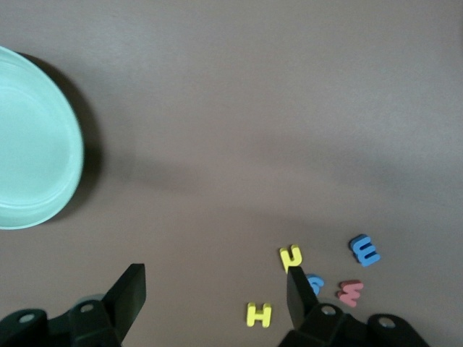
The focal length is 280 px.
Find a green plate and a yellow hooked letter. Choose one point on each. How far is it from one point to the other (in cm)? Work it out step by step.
Green plate: at (36, 144), depth: about 31.2 cm
Yellow hooked letter: at (289, 257), depth: about 34.6 cm
Offset across the image: about 32.1 cm
Depth offset = 34.6 - 31.2 = 3.4 cm
Total distance = sqrt(offset across the image^2 + depth offset^2) = sqrt(32.1^2 + 3.4^2) = 32.3 cm
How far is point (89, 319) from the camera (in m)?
0.100
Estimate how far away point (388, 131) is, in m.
0.307
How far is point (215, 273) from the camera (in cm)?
35.7
